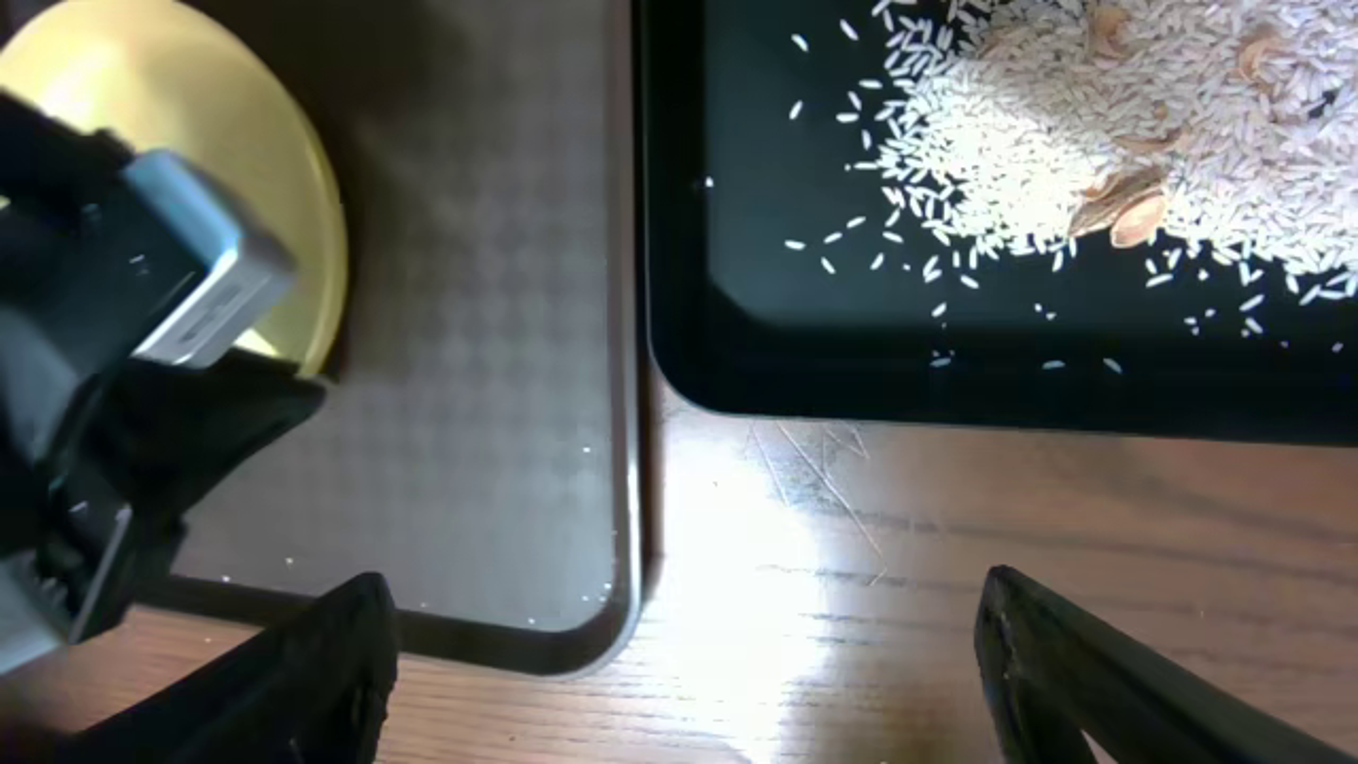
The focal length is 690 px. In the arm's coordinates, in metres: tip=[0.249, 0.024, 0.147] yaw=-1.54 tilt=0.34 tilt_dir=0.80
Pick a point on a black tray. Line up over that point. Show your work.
Black tray: pixel (786, 340)
Where the gripper would land: (768, 423)
Offset right in the image: about 0.002 m
Offset up in the image: about 0.020 m
Image right, in the arm's axes = (cos(yaw), sin(yaw)) = (cos(-1.54), sin(-1.54)) = (0.031, -1.000)
Image up, in the arm's axes = (-sin(yaw), cos(yaw)) = (1.000, 0.031)
Move = offset right * image right + offset up * image up = 0.002 * (0.031, -1.000) + 0.020 * (1.000, 0.031) = (0.020, -0.001) m
Target = tip + move = (0.249, 0.024) + (0.020, -0.001) = (0.269, 0.023) m
Distance to move = sqrt(0.020^2 + (-0.001)^2) = 0.02002 m
Already lined up (within 0.02 m)? 0.02002 >= 0.02, so no
